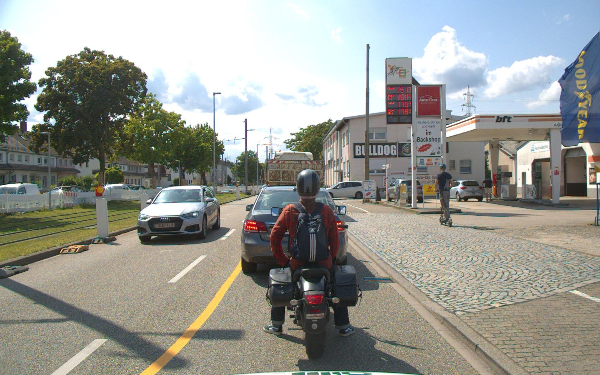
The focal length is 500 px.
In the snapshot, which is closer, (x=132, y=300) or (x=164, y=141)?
(x=132, y=300)

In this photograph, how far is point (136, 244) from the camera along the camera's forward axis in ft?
44.4

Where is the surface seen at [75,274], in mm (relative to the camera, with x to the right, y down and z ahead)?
(-4160, 1559, 9147)

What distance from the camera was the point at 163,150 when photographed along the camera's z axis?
195 ft

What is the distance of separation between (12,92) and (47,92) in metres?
17.2

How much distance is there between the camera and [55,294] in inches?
291

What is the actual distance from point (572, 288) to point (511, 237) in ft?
20.3

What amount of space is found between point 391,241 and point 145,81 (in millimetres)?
33456

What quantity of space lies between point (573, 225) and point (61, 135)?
1407 inches

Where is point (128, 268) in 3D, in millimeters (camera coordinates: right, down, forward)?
(-3332, 1509, 9527)

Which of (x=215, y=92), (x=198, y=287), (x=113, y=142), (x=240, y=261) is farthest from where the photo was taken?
(x=113, y=142)

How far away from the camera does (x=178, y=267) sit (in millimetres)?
9378

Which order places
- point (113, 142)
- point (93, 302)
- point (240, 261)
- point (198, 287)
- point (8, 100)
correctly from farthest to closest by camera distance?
point (113, 142) > point (8, 100) > point (240, 261) > point (198, 287) > point (93, 302)

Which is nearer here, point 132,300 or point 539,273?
point 132,300

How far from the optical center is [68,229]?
18.4 m

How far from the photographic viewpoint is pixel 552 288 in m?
6.98

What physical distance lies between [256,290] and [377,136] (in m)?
43.7

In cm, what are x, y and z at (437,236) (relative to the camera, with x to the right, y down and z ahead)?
(360, 134, 1370)

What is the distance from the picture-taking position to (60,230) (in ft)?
60.9

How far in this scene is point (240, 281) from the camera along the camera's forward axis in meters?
8.17

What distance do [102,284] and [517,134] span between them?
3112cm

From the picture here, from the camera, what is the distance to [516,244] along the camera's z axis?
11549 millimetres

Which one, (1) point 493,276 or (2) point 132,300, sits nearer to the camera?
(2) point 132,300
